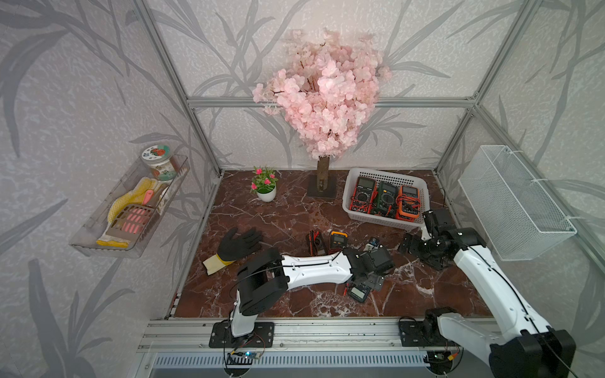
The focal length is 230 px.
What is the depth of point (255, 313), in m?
0.484
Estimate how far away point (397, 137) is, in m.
1.134
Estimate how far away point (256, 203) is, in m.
1.099
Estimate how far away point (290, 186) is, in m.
1.163
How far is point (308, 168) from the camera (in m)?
1.249
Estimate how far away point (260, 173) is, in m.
0.969
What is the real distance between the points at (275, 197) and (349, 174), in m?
0.369
